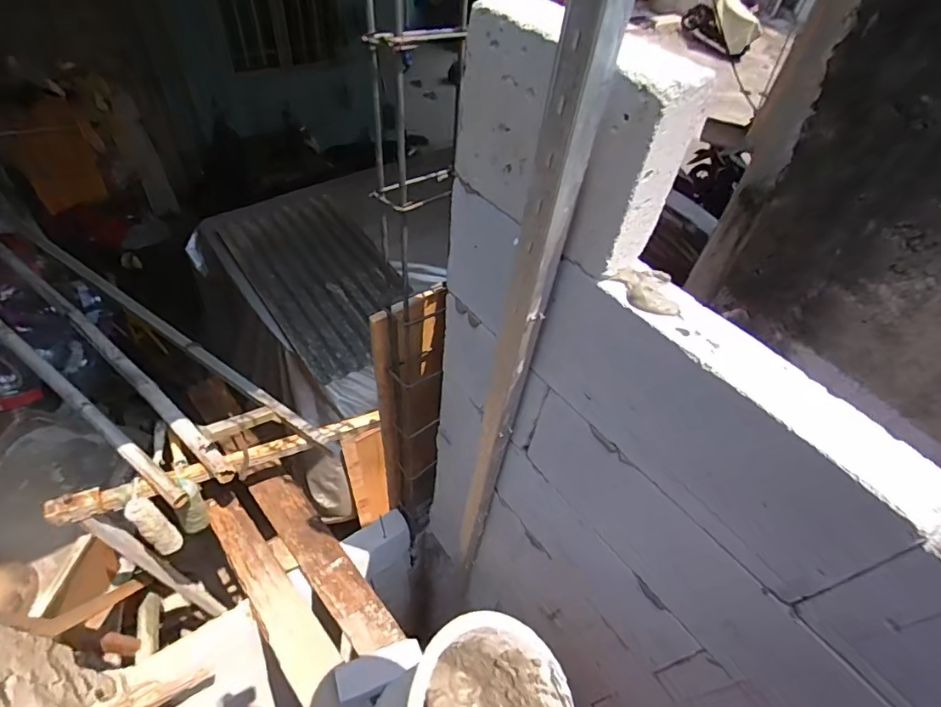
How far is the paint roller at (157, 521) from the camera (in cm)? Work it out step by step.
Endpoints: (130, 484), (180, 549)
Real size: about 21.5 cm
Apparent size = sqrt((180 - 130)^2 + (549 - 484)^2) = 82 px
Focal length: about 500 px
Distance = focal length * real size / apparent size = 500 * 21.5 / 82 = 131.1 cm
